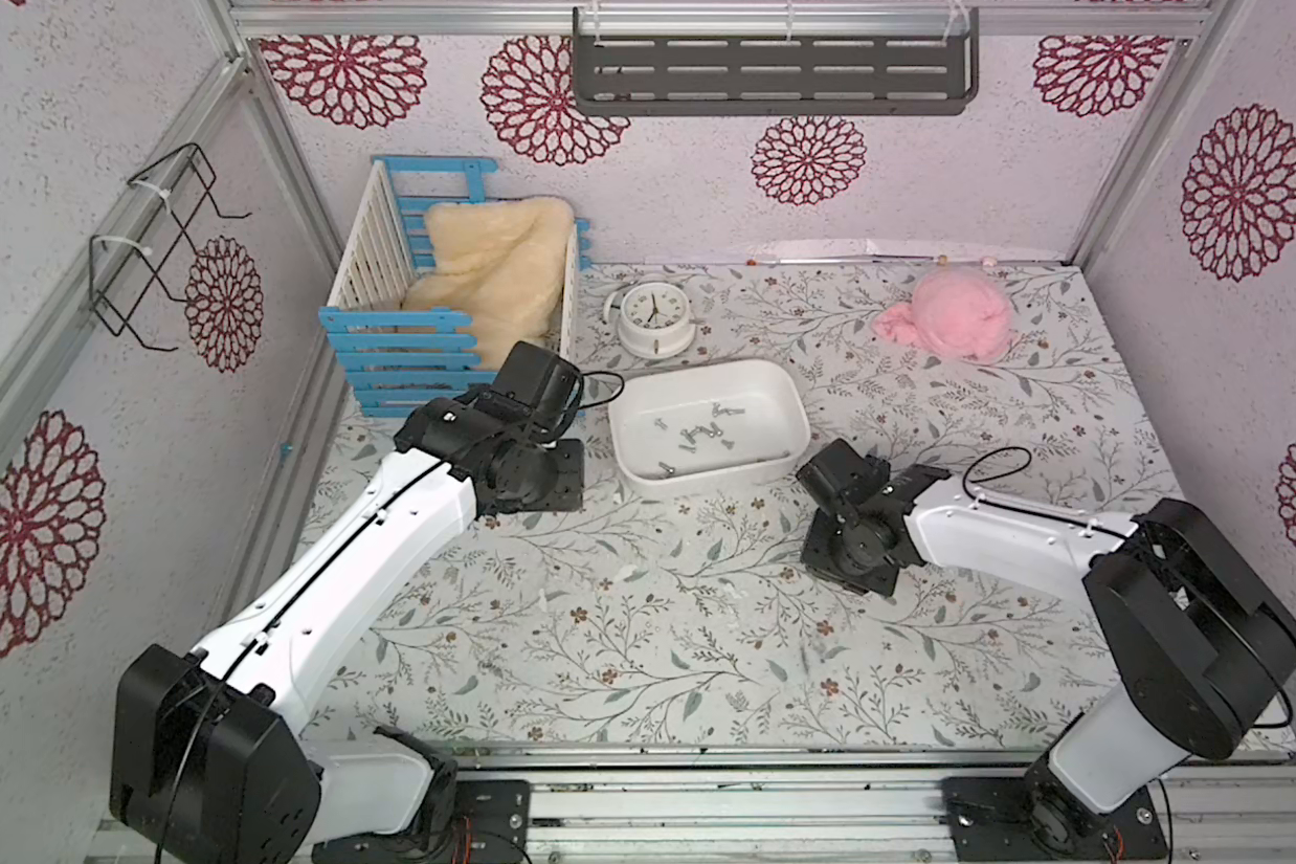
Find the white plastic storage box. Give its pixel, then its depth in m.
(675, 429), 1.042 m
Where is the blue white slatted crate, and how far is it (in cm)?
(387, 349), 109.8 cm
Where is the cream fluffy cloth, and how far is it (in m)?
(503, 263), 1.111 m
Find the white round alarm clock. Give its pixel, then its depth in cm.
(650, 318), 111.6 cm
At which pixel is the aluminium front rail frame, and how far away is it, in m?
(790, 821), 0.767 m
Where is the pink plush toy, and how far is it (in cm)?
(959, 311), 107.3 cm
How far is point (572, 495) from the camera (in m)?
0.724
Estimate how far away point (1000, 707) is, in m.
0.825
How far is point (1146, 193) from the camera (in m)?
1.120
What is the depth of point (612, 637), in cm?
86.9
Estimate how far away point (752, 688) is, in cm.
83.6
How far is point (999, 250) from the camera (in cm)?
128.0
